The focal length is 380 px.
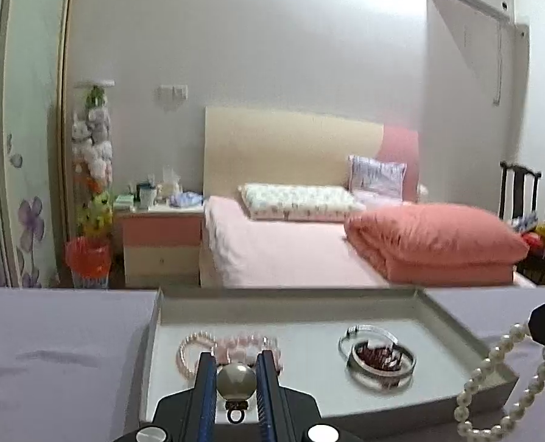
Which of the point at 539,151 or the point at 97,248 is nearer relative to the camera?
the point at 97,248

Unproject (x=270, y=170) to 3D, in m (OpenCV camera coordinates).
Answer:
(-0.009, -0.308, 2.275)

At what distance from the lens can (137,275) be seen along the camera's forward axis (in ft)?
6.477

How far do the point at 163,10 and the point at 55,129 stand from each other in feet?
3.148

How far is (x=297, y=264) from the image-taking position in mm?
1392

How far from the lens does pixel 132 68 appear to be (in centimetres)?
200.9

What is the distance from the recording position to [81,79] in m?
1.940

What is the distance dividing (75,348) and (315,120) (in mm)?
2161

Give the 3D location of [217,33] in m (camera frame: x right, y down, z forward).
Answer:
(-0.305, -1.156, 2.079)

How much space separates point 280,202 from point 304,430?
6.137 feet

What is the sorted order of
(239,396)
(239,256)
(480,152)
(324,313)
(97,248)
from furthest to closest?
(480,152) > (97,248) > (239,256) > (324,313) > (239,396)

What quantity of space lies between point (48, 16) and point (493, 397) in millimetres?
2242

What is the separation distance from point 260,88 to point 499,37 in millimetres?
2208

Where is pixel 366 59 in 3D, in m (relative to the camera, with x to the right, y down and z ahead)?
(0.645, -1.101, 2.330)

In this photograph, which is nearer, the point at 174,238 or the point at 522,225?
the point at 174,238

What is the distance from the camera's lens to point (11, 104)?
4.102 ft

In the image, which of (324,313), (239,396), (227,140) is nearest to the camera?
(239,396)

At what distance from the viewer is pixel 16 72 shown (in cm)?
125.8

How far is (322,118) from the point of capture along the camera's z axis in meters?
2.295

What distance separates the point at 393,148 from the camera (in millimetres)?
2437

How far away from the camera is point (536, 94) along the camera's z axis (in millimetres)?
2465

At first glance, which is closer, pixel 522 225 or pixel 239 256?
pixel 239 256

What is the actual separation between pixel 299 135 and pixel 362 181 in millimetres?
480
